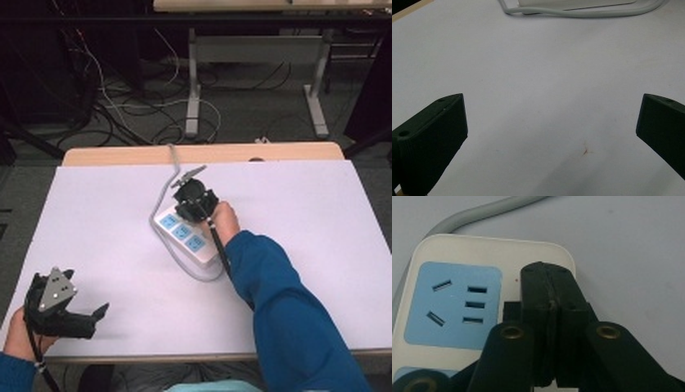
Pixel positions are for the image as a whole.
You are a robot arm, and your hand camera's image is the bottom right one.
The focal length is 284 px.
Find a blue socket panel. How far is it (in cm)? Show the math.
Pixel: (455, 305)
Opposite edges: (411, 301), (497, 310)
Size in pixels = √((497 − 411)² + (310 − 301)²) = 86 px
Physical size ≈ 3.3 cm
Distance = focal length × physical size ÷ size in pixels = 284 × 3.3 ÷ 86 = 10.9 cm
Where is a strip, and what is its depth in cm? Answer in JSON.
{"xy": [490, 252], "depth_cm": 11.8}
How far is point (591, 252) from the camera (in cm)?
15.3
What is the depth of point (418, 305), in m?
0.108
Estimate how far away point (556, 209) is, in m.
0.163
